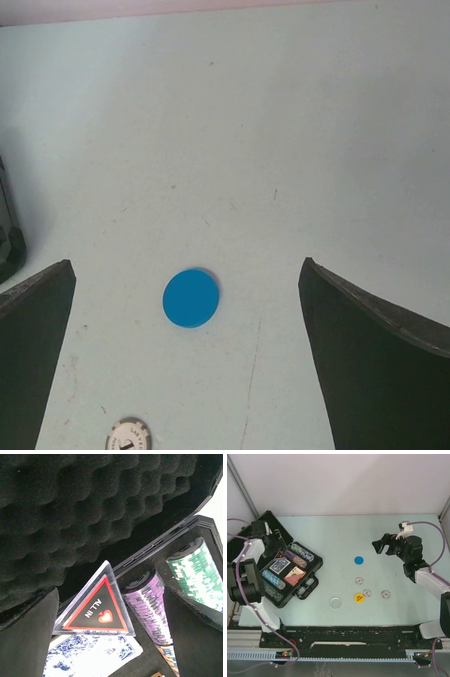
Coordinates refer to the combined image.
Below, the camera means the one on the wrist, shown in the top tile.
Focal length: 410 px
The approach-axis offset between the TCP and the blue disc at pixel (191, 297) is 3.4 inches.
